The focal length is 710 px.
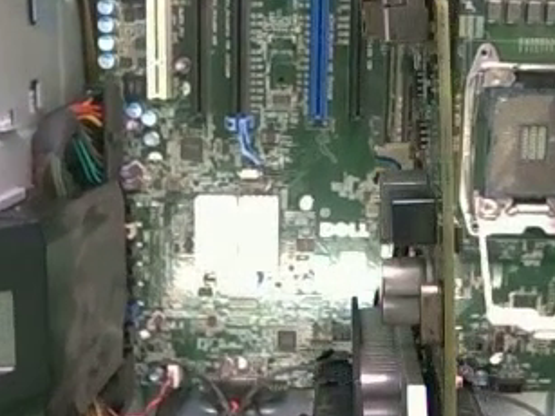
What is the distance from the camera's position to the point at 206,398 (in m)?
0.414

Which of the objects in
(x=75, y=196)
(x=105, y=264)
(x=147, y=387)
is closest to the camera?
(x=75, y=196)

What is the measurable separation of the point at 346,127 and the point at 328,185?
0.033m

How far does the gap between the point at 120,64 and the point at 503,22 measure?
200 millimetres

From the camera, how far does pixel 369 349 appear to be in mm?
129

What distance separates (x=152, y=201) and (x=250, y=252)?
0.193 feet

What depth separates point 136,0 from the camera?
14.53 inches

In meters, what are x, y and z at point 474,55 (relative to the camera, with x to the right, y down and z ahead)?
(0.103, -0.080, 0.360)

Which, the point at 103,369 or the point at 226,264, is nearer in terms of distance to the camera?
the point at 103,369

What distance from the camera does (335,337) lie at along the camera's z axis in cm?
39.9

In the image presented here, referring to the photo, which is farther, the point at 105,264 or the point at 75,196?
the point at 105,264

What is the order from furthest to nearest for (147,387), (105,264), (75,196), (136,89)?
(147,387)
(136,89)
(105,264)
(75,196)

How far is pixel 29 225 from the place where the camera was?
275mm

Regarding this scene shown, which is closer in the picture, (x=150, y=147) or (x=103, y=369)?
(x=103, y=369)

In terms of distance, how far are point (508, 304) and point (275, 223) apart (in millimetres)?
136

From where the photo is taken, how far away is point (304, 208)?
384 millimetres

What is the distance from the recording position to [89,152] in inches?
13.98

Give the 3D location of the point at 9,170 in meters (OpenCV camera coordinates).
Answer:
(-0.108, -0.016, 0.303)

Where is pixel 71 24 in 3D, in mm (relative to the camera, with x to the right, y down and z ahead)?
(-102, -92, 361)

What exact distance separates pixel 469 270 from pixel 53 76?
0.234m

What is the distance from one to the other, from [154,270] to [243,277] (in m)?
0.048

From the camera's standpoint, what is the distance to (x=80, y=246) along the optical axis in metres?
0.315

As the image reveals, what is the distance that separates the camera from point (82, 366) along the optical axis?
328 millimetres
